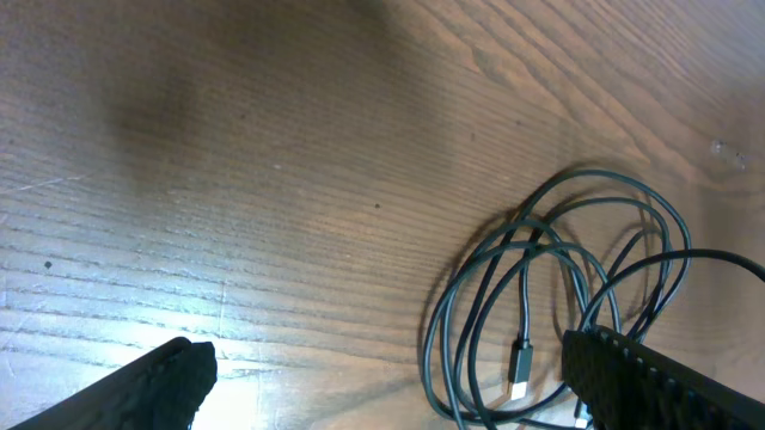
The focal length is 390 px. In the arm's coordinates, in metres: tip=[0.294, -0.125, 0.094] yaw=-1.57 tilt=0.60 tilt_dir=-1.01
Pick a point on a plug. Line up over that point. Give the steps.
Plug: at (521, 356)
Going straight down, the gripper lands at: (273, 256)
Error right in the image ≈ 0.166 m
Error up in the image ≈ -0.091 m
Image right, in the arm's axes = (cos(yaw), sin(yaw)) = (cos(-1.57), sin(-1.57)) = (0.001, -1.000)
Image up, in the arm's axes = (-sin(yaw), cos(yaw)) = (1.000, 0.001)
Move = error right × image right + error up × image up = 0.166 × (0.001, -1.000) + (-0.091) × (1.000, 0.001) = (-0.091, -0.166) m
New position = tip + move = (0.294, -0.125) + (-0.091, -0.166) = (0.203, -0.291) m
Distance to move = √((-0.091)² + (-0.166)²) = 0.189 m
Already lined up (within 0.02 m)? 0.189 ≥ 0.02, so no
